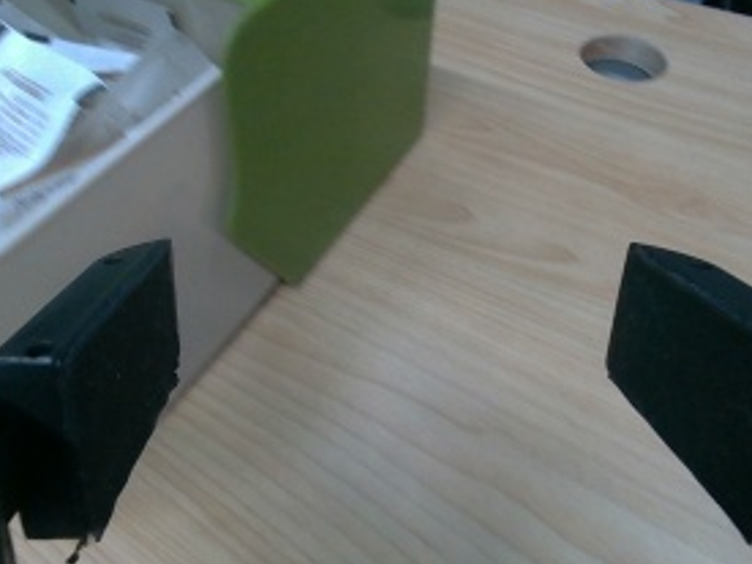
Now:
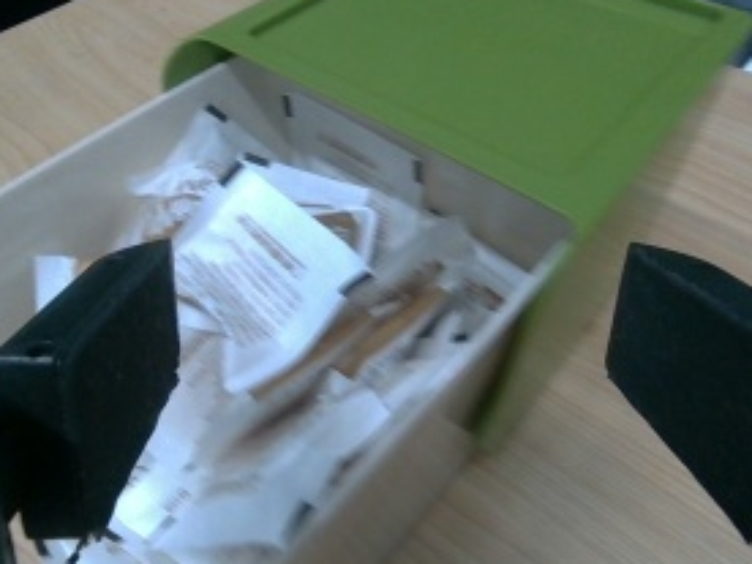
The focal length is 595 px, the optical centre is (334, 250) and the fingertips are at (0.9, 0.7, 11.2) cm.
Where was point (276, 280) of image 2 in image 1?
[29, 109]
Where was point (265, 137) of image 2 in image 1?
[51, 23]
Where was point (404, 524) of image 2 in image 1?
[207, 348]
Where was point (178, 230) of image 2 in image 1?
out of view
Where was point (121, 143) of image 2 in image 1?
out of view
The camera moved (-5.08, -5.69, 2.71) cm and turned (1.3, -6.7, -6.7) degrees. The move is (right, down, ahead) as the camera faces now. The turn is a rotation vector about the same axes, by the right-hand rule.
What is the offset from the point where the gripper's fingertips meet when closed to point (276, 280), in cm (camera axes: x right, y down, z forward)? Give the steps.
In image 1: (29, 109)
Lens distortion: small
Corrected for the turn = (29, 109) rotated by (-1.3, 6.7, 6.7) degrees = (130, 101)
Parallax in y = 101 - 280 = -179 px
Pixels from centre = 101 - 250 = -149 px
Depth = (focal length * move down - pixels from centre * move ahead) / parallax = (595 * (-5.69) - (-149) * 2.71) / (-179) = (-3385.55 - (-403.79)) / (-179) = -2981.76 / (-179) = 16.7 cm
Right of the camera = (x - centre x) * depth / focal length = (276 - 334) * 16.7 / 595 = -1.6 cm
Down from the camera = (y - centre y) * depth / focal length = (280 - 250) * 16.7 / 595 = 0.8 cm
From the fingertips = (right, down, depth) - fingertips = (-1.6, 0.8, 16.7) - (0.9, 0.7, 11.2) = (-2.5, 0.1, 5.5) cm
Would the fingertips close on that exact spot? no
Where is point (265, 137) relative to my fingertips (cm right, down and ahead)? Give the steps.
In image 1: (51, 23)
Lens distortion: small
Corrected for the turn = (51, 23) rotated by (-1.3, 6.7, 6.7) degrees = (160, 22)
Parallax in y = 22 - 137 = -115 px
Pixels from centre = 22 - 250 = -228 px
Depth = (focal length * move down - pixels from centre * move ahead) / parallax = (595 * (-5.69) - (-228) * 2.71) / (-115) = (-3385.55 - (-617.88)) / (-115) = -2767.67 / (-115) = 24.1 cm
Right of the camera = (x - centre x) * depth / focal length = (265 - 334) * 24.1 / 595 = -2.8 cm
Down from the camera = (y - centre y) * depth / focal length = (137 - 250) * 24.1 / 595 = -4.6 cm
From the fingertips = (right, down, depth) - fingertips = (-2.8, -4.6, 24.1) - (0.9, 0.7, 11.2) = (-3.7, -5.3, 12.9) cm
Would the fingertips close on that exact spot? no
